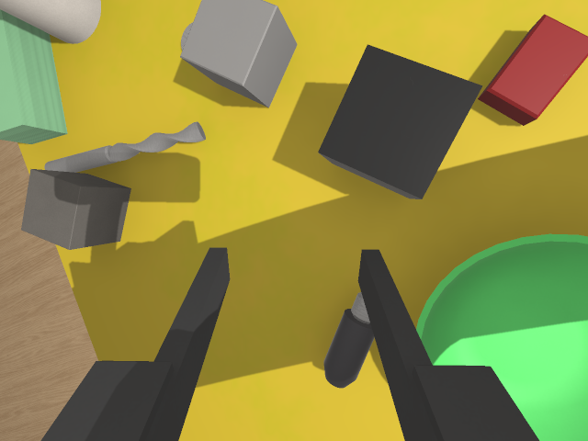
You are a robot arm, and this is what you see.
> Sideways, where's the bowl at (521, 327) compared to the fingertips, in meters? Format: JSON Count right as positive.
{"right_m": 0.114}
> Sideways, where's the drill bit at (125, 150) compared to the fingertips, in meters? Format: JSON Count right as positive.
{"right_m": -0.110}
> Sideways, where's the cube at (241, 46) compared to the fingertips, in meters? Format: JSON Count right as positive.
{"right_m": -0.026}
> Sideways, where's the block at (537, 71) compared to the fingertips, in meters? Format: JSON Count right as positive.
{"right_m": 0.107}
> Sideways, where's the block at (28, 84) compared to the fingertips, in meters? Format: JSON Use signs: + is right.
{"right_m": -0.174}
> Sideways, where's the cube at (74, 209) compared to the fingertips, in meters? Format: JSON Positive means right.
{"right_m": -0.126}
